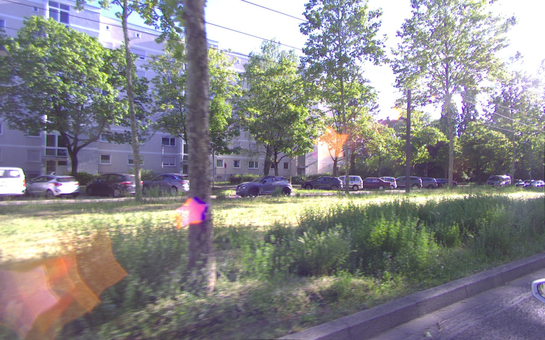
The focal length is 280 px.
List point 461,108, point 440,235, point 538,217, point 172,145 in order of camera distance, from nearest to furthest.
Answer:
1. point 440,235
2. point 538,217
3. point 172,145
4. point 461,108

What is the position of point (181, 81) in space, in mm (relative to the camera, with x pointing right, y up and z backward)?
(-947, 887, -2840)

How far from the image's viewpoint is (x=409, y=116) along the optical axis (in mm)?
27968

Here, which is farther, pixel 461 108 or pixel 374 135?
pixel 461 108

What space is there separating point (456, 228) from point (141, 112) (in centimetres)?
2406

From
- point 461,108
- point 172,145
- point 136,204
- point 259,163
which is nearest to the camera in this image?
point 136,204

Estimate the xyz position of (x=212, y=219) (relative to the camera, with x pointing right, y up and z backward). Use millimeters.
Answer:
(-1690, -1246, -7624)

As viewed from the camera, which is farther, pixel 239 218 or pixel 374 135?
pixel 374 135

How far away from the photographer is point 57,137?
31767mm

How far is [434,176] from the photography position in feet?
222

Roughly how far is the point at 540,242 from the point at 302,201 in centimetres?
826

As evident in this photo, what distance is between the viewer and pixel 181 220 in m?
7.54

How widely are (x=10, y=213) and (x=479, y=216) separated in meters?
12.4

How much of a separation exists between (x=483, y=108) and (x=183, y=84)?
41762mm

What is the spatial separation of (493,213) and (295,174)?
35.2m

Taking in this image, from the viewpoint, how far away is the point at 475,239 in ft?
17.5

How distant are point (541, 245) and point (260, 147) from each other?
43.4 metres

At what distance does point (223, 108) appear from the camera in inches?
943

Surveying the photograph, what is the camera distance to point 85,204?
33.2ft

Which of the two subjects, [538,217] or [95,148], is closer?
[538,217]

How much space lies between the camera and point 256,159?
4754 cm

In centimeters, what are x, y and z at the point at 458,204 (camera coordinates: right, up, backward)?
(491, -84, -747)

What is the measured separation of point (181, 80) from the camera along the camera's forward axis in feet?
9.44
